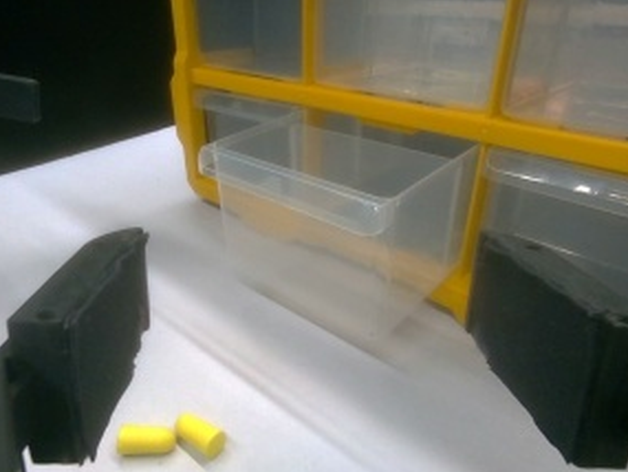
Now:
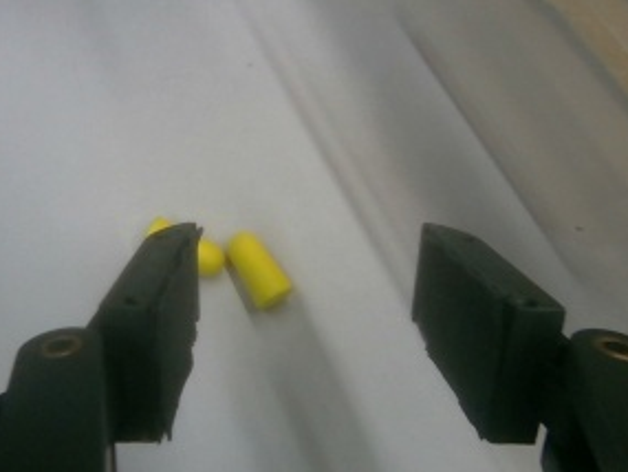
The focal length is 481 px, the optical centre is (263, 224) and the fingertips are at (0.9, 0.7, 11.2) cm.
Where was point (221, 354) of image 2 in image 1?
out of view
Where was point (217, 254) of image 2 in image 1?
[169, 435]
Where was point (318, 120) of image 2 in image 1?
[210, 344]
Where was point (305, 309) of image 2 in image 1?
[239, 446]
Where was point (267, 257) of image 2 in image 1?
[201, 419]
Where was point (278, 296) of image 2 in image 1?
[215, 441]
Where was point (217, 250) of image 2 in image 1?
[169, 432]
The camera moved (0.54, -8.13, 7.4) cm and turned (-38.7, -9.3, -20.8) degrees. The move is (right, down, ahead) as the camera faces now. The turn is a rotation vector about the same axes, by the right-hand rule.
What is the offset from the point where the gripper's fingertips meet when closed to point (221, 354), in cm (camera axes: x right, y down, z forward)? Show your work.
In image 1: out of view, so can't triangulate
Depth by eye ~ 14.3 cm
Right of the camera = (x - centre x) * depth / focal length = (221 - 263) * 14.3 / 481 = -1.2 cm
Down from the camera = (y - centre y) * depth / focal length = (354 - 224) * 14.3 / 481 = 3.9 cm
From the fingertips = (right, down, depth) - fingertips = (-1.2, 3.9, 14.3) - (0.9, 0.7, 11.2) = (-2.1, 3.2, 3.1) cm
Between the fingers? no
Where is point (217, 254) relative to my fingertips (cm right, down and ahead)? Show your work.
In image 1: (169, 435)
Lens distortion: small
Without the rotation = (169, 435) rotated by (38.7, 9.3, 20.8) degrees = (245, 70)
Shift in y = 70 - 254 = -184 px
Pixels from centre = 70 - 224 = -154 px
Depth = (focal length * move down - pixels from centre * move ahead) / shift = (481 * (-8.13) - (-154) * 7.4) / (-184) = (-3910.53 - (-1139.6)) / (-184) = -2770.93 / (-184) = 15.1 cm
Right of the camera = (x - centre x) * depth / focal length = (217 - 263) * 15.1 / 481 = -1.4 cm
Down from the camera = (y - centre y) * depth / focal length = (254 - 224) * 15.1 / 481 = 0.9 cm
From the fingertips = (right, down, depth) - fingertips = (-1.4, 0.9, 15.1) - (0.9, 0.7, 11.2) = (-2.3, 0.2, 3.9) cm
Between the fingers? no
